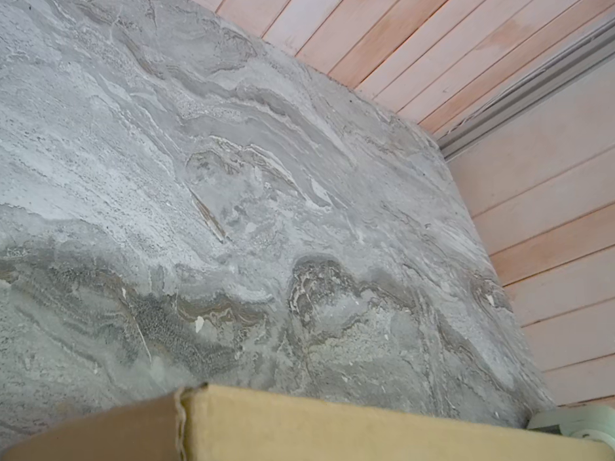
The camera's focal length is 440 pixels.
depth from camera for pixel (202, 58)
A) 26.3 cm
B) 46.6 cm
B
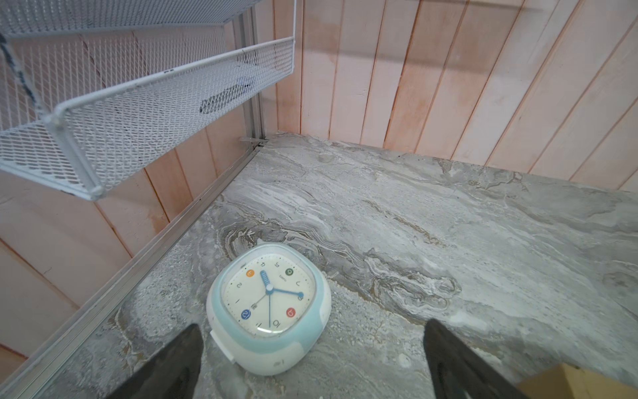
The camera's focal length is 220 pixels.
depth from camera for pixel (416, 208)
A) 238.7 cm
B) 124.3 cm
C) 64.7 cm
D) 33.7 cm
D
